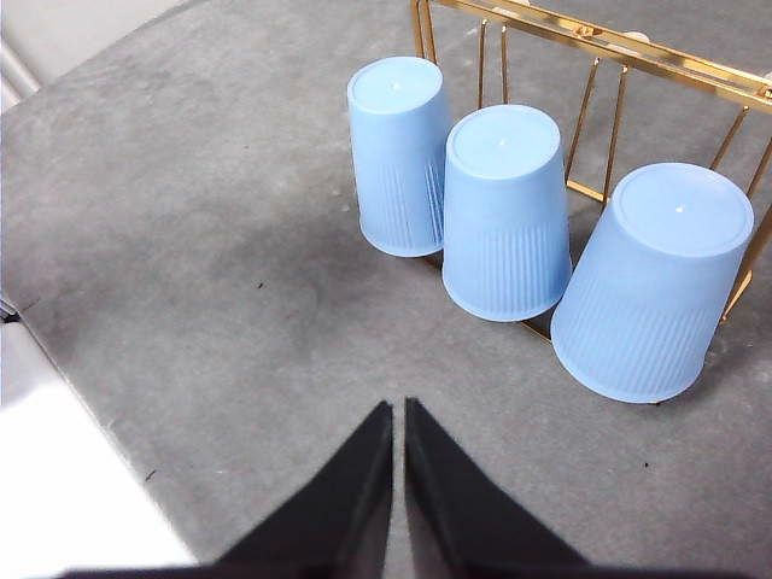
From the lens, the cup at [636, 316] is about 23.1 cm away.
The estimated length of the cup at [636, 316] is 11.4 cm.
